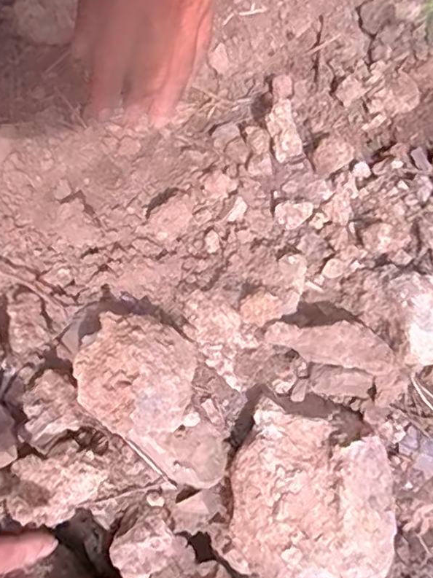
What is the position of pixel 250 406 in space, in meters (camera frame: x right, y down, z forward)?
(0.027, 0.093, 0.445)

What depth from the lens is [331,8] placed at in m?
0.550

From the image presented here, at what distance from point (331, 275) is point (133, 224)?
0.173 meters

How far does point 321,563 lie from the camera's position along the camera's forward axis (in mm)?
404

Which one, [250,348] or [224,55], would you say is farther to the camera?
[224,55]

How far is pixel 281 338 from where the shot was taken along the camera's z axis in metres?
0.426

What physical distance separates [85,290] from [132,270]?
4.4cm

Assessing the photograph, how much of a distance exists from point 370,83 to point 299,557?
398mm

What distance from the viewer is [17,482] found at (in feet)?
1.321

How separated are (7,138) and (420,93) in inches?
15.19

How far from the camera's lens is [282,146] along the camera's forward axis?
1.491ft

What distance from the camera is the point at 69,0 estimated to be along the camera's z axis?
1.683ft

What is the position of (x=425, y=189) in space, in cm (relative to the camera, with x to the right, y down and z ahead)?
(17.8, -8.6, 46.7)

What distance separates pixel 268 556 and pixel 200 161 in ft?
1.056

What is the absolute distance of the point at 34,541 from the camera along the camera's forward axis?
1.040 feet

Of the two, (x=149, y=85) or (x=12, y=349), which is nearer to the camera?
(x=149, y=85)

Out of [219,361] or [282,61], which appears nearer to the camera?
[219,361]

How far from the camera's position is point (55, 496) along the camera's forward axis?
0.399 meters

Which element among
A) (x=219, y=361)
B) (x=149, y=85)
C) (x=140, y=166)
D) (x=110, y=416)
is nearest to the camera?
(x=149, y=85)

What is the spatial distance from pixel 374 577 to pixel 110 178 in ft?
1.261

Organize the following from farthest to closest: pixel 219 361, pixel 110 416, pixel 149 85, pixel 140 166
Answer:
pixel 140 166, pixel 219 361, pixel 110 416, pixel 149 85

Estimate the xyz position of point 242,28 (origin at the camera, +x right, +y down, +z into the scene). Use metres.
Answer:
(0.026, -0.266, 0.543)

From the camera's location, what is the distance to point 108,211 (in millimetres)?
472
